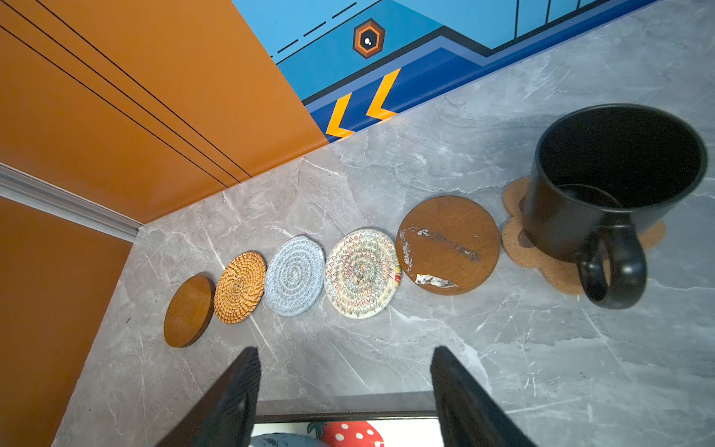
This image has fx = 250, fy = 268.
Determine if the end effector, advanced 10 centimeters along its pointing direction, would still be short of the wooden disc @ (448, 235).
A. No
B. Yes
B
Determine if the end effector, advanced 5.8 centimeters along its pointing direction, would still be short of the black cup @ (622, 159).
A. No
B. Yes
B
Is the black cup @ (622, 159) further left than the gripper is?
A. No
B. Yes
A
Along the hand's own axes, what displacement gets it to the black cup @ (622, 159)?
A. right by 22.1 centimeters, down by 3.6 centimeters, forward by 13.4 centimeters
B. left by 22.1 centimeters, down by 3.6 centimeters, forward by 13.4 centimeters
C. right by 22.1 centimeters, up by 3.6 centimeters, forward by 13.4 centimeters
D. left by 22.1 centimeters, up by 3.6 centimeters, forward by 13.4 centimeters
C
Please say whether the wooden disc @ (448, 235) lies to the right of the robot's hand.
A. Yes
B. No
A
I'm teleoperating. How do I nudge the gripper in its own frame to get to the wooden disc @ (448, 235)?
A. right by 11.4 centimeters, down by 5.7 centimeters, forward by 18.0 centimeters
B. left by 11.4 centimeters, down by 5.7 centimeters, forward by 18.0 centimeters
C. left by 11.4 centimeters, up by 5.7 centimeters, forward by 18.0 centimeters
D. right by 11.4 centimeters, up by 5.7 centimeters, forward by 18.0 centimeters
A
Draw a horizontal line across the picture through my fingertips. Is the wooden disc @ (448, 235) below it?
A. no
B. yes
A
